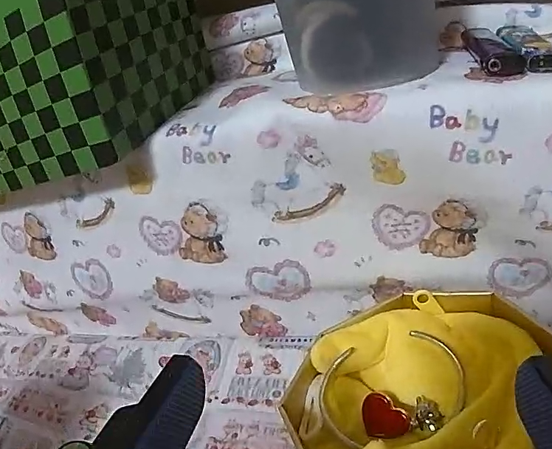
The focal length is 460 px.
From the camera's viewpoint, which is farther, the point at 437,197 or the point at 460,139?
the point at 437,197

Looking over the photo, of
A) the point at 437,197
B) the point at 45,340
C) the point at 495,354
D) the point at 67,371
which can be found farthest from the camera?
the point at 45,340

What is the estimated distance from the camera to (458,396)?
0.182 m

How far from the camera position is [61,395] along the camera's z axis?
0.281 m

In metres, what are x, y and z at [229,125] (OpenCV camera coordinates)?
(-0.024, -0.048, 0.218)

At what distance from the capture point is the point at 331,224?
22.9 centimetres

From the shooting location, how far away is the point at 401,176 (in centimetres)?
20.3

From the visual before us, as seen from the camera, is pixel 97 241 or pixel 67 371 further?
pixel 67 371

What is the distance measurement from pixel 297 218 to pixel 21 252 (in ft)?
0.709

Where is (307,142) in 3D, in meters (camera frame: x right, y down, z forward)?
(0.014, -0.038, 0.209)

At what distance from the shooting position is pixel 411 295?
22.7 cm

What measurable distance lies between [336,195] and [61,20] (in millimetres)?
159

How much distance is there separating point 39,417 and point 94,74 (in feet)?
0.745

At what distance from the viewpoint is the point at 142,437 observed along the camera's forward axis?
0.260 ft

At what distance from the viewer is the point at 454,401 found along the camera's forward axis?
0.596 feet

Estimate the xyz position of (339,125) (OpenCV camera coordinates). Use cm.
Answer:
(2.7, -4.4, 19.8)

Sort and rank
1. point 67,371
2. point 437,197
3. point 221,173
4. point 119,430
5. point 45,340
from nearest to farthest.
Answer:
point 119,430
point 437,197
point 221,173
point 67,371
point 45,340

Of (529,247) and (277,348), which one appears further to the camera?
(277,348)

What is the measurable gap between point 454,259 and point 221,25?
22.1cm

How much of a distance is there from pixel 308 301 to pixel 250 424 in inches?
3.05

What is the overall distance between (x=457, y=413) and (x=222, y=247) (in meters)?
0.148

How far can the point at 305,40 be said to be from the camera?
0.209m

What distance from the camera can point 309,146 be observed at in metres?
0.210
